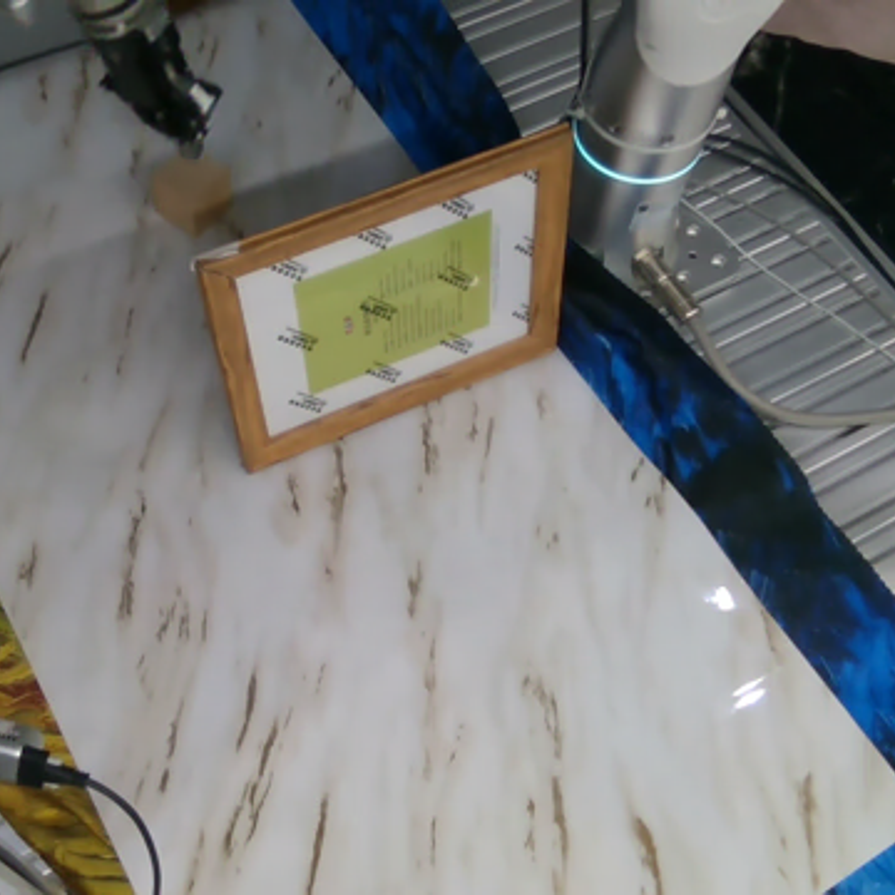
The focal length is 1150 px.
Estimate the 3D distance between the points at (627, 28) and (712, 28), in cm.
7.3
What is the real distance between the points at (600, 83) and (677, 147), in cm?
9.3
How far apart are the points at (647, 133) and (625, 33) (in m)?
0.10
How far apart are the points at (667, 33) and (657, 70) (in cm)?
4.5
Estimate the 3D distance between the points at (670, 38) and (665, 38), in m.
0.004
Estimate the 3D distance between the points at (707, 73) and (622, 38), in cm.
7.6
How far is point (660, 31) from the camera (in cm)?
91.6
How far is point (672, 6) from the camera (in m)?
0.89
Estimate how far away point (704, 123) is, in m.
1.03
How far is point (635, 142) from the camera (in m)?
1.03
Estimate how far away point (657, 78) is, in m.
0.97
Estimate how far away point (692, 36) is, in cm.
91.7
